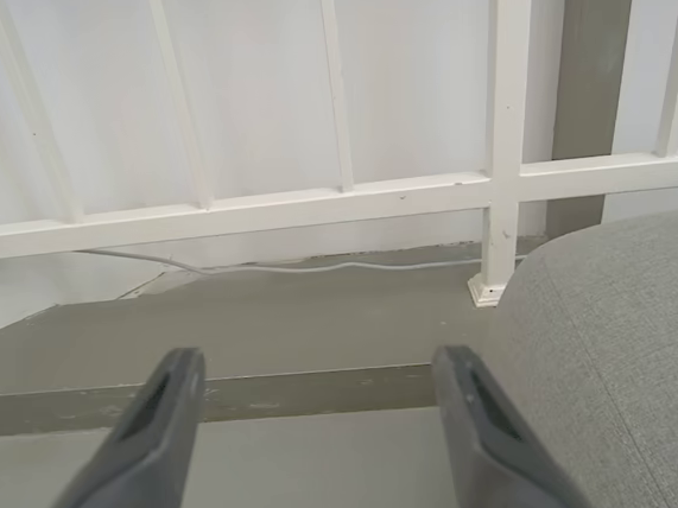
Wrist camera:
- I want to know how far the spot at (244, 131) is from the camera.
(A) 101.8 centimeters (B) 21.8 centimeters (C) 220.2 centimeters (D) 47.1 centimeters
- (A) 101.8 centimeters
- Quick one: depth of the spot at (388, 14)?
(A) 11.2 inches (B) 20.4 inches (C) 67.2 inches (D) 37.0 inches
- (D) 37.0 inches
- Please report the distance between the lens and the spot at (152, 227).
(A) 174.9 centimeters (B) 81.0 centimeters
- (B) 81.0 centimeters
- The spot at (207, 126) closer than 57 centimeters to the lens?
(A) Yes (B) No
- (B) No
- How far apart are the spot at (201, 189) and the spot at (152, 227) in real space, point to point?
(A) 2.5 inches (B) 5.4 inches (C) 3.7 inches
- (C) 3.7 inches
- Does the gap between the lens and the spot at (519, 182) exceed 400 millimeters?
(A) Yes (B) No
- (A) Yes
